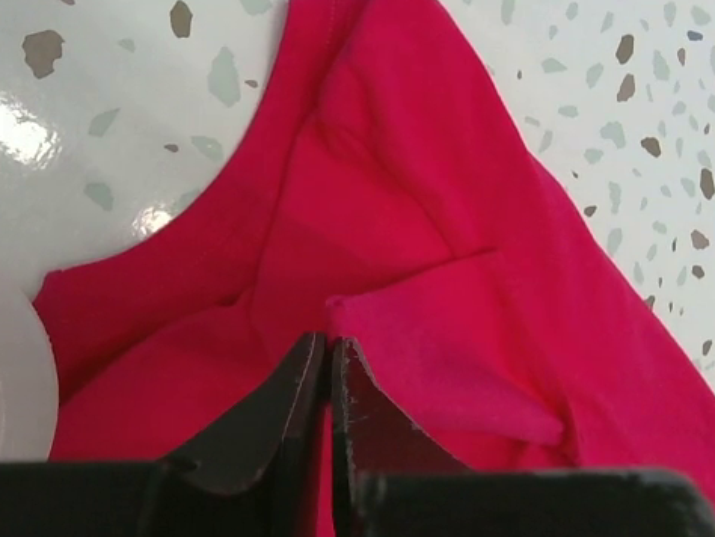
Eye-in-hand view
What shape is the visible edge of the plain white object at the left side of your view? Its visible edge is smoothly curved.
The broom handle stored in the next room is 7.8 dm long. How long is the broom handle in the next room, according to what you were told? 7.8 dm
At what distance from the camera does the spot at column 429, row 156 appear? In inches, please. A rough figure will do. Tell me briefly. Close to 10 in.
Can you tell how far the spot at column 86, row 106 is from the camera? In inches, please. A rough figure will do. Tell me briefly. Looks like 8 in.
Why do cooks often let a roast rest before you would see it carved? Resting lets the juices settle back through the meat, so fewer run out when it is cut.
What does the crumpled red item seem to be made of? Soft fabric
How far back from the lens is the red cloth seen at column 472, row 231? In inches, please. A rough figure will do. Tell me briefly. 11 in from the camera.
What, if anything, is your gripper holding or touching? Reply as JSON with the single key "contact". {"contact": "red cloth"}
